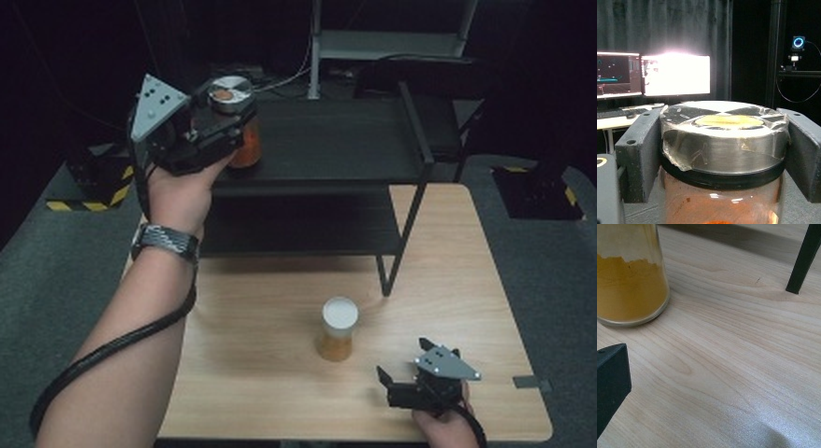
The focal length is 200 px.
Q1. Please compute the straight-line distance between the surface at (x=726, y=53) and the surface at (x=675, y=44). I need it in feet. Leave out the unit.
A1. 2.1

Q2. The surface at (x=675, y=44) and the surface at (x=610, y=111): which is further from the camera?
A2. surface at (x=675, y=44)

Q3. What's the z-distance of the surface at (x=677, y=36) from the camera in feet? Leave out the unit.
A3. 6.9

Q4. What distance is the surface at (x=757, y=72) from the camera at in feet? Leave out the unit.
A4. 5.0

